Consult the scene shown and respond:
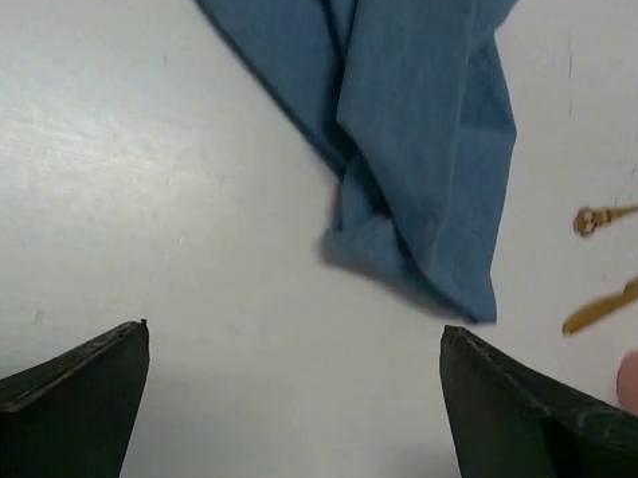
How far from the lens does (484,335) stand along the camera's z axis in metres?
0.412

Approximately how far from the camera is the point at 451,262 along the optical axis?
0.356 m

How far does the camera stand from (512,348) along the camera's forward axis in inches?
16.86

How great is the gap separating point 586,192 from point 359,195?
0.260m

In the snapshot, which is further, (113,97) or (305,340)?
(305,340)

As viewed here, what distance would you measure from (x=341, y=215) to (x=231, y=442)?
15.7 centimetres

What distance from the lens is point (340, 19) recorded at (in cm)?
32.2

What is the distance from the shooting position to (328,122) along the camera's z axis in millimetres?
333

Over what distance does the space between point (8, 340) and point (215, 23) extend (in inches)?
8.00

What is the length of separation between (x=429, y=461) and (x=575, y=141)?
30.2 cm

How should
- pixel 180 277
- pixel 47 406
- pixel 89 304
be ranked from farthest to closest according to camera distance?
pixel 180 277
pixel 89 304
pixel 47 406

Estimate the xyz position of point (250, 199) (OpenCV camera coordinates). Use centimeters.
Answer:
(-4.1, -2.3, 31.6)

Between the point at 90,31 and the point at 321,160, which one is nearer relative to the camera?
the point at 90,31

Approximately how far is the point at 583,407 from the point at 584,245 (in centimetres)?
43.9

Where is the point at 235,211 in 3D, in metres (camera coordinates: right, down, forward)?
(-0.049, -0.016, 0.311)

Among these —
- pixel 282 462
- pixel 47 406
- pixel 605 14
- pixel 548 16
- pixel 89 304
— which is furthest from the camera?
pixel 605 14

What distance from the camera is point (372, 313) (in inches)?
14.10

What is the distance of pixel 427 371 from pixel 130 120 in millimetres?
260

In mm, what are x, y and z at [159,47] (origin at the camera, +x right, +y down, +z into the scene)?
(-87, -103, 291)

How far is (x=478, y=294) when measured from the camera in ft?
1.242

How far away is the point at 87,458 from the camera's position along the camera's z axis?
10.8cm

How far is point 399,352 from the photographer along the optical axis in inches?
14.53

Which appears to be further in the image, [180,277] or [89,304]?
[180,277]
